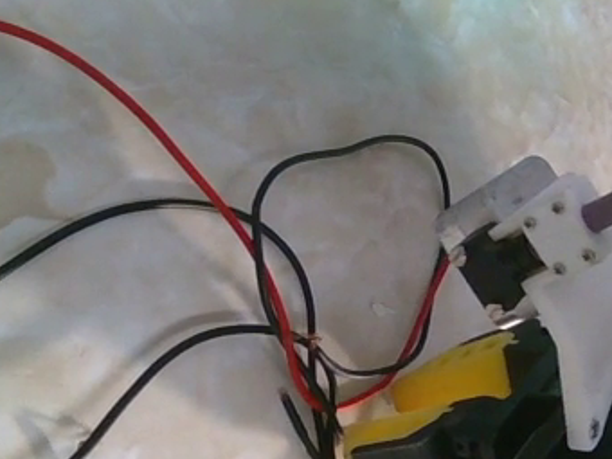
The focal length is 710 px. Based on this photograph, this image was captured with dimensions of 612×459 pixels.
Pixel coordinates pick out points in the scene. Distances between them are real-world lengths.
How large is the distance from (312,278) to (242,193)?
44 millimetres

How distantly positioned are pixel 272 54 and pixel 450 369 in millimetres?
145

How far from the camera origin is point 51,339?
0.690ft

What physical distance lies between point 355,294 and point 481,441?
10.8cm

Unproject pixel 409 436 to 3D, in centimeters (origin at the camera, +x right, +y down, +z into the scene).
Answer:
(3.3, 6.6, 21.8)

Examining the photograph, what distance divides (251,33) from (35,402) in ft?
0.533

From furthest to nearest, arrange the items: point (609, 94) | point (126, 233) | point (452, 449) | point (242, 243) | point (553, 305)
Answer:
point (609, 94), point (242, 243), point (126, 233), point (452, 449), point (553, 305)

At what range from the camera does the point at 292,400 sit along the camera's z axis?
0.863 ft

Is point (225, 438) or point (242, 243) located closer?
point (225, 438)

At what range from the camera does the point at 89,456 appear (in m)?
0.209

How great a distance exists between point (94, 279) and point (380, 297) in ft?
0.423

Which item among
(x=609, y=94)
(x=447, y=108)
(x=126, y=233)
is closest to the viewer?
(x=126, y=233)

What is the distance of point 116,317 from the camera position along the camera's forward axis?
225mm

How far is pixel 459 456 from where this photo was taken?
8.19 inches

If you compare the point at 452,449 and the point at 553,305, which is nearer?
the point at 553,305

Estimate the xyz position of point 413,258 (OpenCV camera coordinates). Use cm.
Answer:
(5.0, 1.4, 32.6)

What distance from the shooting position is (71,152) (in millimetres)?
228

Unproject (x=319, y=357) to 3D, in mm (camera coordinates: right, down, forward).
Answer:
(6, 50, 274)

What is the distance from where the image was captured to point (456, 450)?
0.678ft

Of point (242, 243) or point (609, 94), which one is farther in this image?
point (609, 94)

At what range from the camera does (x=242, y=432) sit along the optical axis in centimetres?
24.5

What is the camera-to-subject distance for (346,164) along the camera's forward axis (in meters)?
0.309

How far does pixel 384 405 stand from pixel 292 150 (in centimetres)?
11.3
